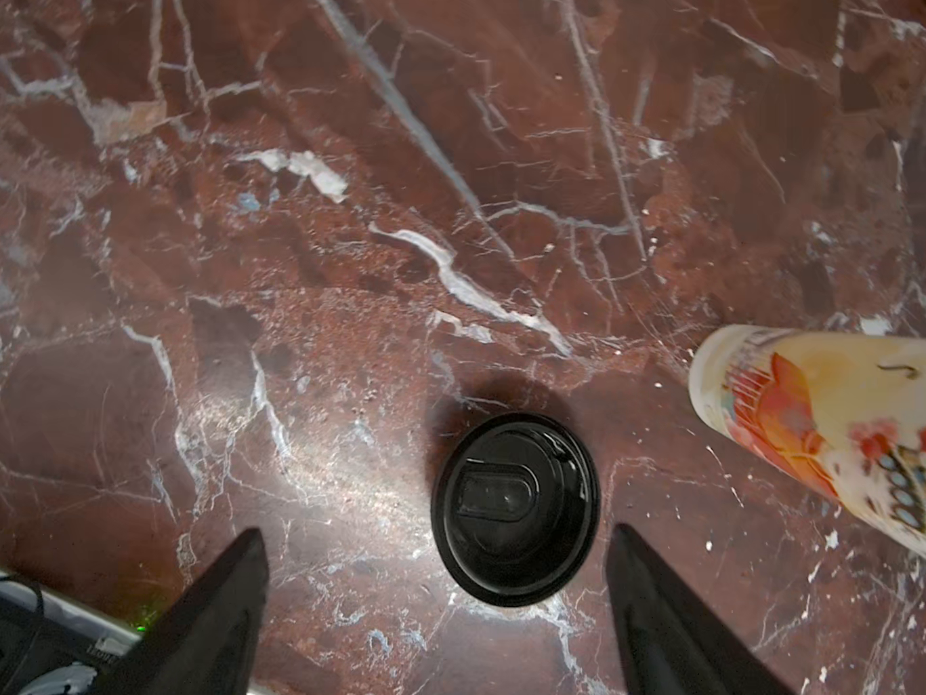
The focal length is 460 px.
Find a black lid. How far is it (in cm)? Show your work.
Pixel: (515, 497)
Opposite edges: (432, 509), (597, 509)
Apparent size = 597 - 432 = 165 px
True size: about 8.8 cm
Distance = focal length * true size / apparent size = 460 * 8.8 / 165 = 24.5 cm
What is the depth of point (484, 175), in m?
0.24
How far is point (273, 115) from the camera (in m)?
0.23
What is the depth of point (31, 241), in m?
0.22
